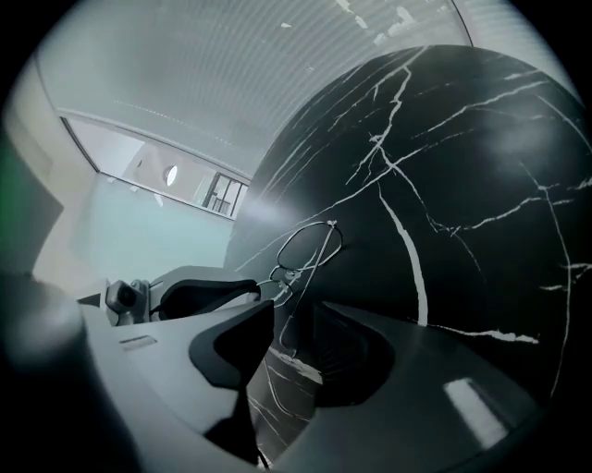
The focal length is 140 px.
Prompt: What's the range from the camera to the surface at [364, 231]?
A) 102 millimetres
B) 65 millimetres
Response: A) 102 millimetres

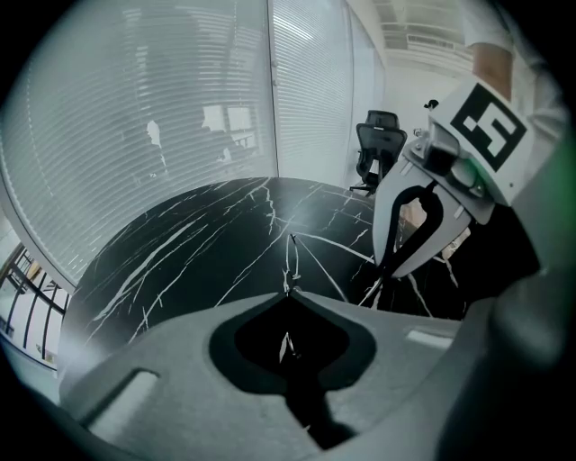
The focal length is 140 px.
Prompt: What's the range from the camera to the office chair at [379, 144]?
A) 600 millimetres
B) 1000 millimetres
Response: B) 1000 millimetres

